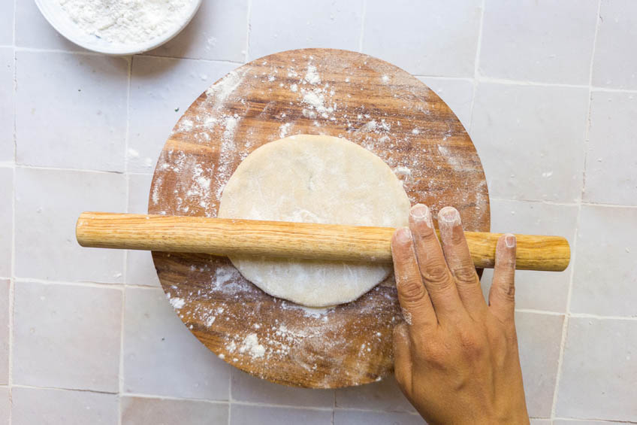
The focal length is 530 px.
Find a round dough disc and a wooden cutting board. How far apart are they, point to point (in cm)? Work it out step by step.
Round dough disc: at (315, 199), depth ≈ 43.2 cm
Wooden cutting board: at (277, 115), depth ≈ 44.5 cm
Offset in the image plane ≈ 7.7 cm
Depth offset = 44.5 − 43.2 = 1.3 cm
Straight-line distance = √(offset in the image plane² + depth offset²) = √(7.7² + 1.3²) = 7.8 cm
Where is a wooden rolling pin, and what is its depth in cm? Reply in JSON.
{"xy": [289, 238], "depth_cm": 40.1}
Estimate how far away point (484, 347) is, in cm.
40.6
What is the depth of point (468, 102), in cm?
52.9
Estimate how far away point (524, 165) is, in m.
0.530
